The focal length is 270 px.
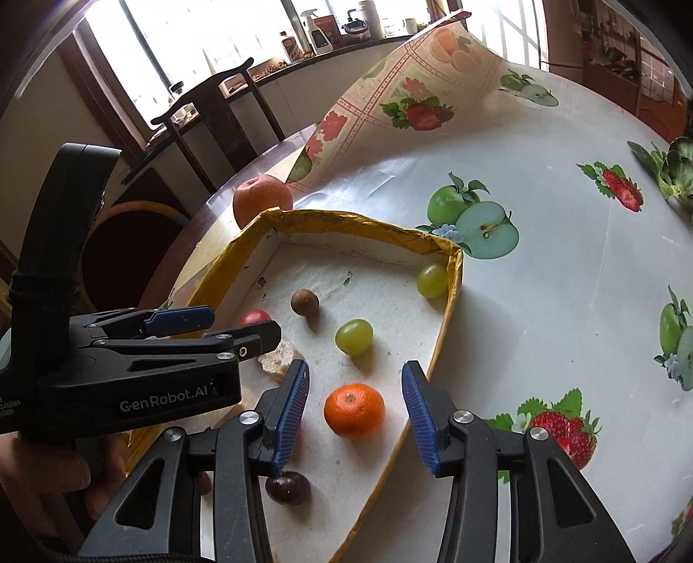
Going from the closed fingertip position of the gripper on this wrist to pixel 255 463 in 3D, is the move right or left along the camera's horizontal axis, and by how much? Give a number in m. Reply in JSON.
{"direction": "left", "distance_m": 0.029}

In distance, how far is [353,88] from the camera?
9.81 inches

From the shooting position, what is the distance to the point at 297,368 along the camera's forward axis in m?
0.107

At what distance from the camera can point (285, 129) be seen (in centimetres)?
98.5

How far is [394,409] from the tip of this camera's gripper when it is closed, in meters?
0.053

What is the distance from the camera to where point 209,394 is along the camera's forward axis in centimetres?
8.5

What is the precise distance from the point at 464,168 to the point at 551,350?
0.623 feet

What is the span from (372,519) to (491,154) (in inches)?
13.11

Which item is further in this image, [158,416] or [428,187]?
[428,187]

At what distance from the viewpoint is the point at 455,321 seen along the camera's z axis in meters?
0.181

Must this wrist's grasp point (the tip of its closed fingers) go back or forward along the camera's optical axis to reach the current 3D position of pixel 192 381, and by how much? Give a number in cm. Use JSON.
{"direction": "back", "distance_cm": 4.9}

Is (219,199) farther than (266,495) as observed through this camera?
Yes

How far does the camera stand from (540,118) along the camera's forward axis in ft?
0.687

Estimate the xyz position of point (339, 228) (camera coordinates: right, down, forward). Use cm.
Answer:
(-1.2, -5.8, 21.8)

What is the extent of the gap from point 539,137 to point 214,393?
35.8cm

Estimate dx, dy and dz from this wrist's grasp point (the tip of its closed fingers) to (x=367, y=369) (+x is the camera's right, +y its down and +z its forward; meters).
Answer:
(0.009, 0.013, 0.050)

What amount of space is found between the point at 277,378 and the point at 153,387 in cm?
12.1

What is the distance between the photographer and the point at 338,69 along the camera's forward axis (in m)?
0.860

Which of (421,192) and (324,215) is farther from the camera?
(421,192)

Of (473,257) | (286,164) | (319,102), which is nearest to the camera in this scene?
(473,257)

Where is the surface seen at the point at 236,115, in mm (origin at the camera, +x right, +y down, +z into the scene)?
(-474, -736, 816)

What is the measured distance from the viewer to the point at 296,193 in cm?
31.1

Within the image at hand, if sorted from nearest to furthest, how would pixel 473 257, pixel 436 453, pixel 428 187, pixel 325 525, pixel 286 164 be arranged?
1. pixel 436 453
2. pixel 325 525
3. pixel 473 257
4. pixel 428 187
5. pixel 286 164

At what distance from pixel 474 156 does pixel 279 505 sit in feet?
1.164

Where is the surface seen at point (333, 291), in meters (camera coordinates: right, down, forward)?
(-0.016, -0.005, 0.219)

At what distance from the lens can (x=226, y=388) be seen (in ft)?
0.299

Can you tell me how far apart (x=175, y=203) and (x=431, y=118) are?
3.684 feet
